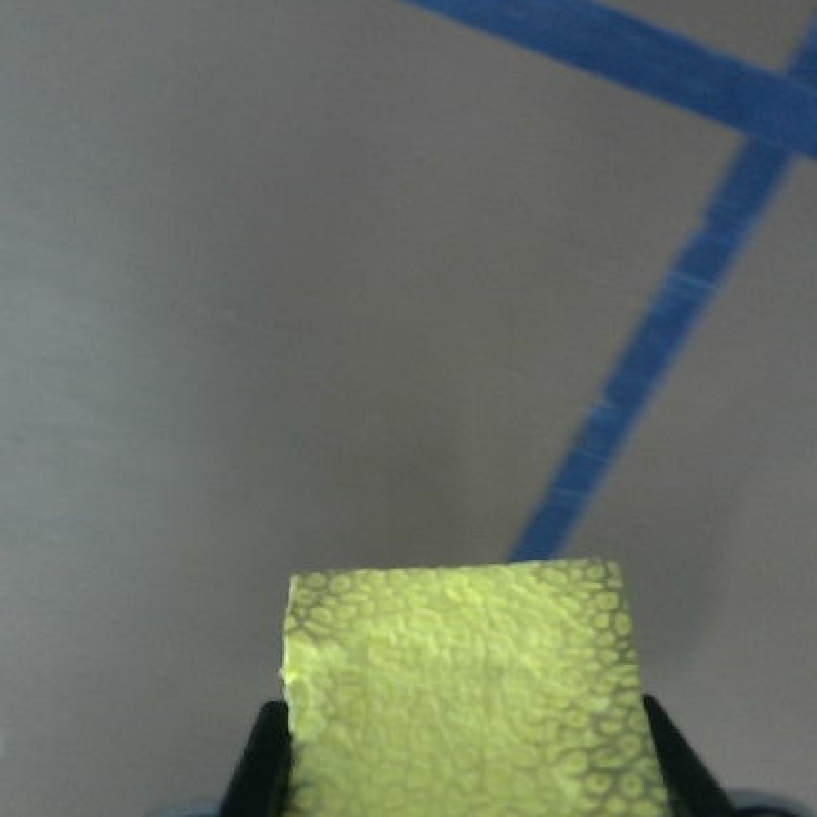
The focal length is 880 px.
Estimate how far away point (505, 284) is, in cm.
16.3
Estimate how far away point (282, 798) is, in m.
0.131
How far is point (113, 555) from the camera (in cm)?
19.3
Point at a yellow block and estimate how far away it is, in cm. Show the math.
Location: (471, 739)
Opposite edges: (292, 724), (645, 720)
Size in pixels = sqrt((645 - 292)^2 + (724 - 720)^2) = 353 px
Real size ≈ 5.3 cm
Depth = focal length * real size / size in pixels = 880 * 5.3 / 353 = 13.2 cm
